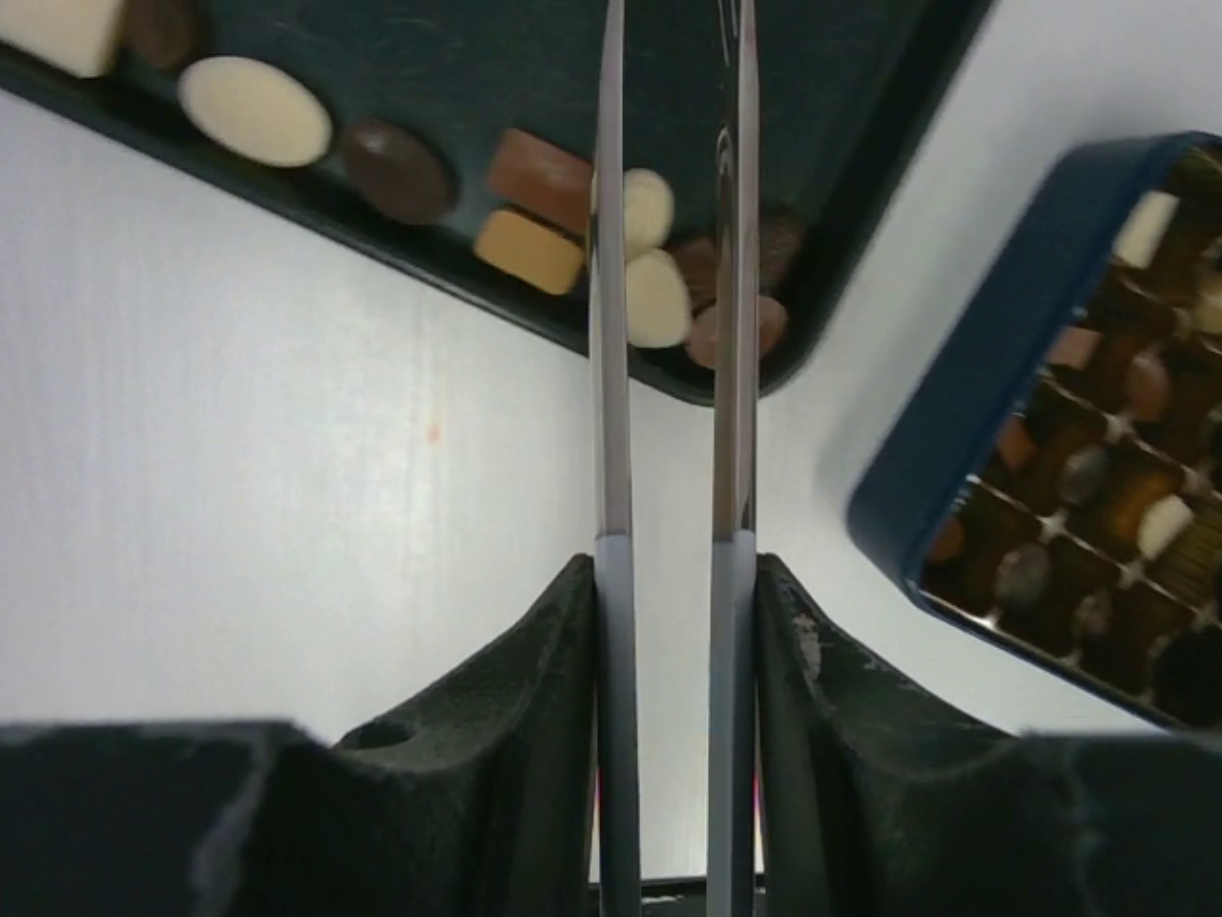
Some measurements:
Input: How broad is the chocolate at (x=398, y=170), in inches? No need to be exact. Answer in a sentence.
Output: The span of the chocolate at (x=398, y=170) from edge to edge is 1 in.
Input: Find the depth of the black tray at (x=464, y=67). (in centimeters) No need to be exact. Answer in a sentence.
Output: The black tray at (x=464, y=67) sits 26 cm from the camera.
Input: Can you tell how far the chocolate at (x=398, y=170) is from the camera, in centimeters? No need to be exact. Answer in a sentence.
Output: The camera sees the chocolate at (x=398, y=170) at a depth of 25 cm.
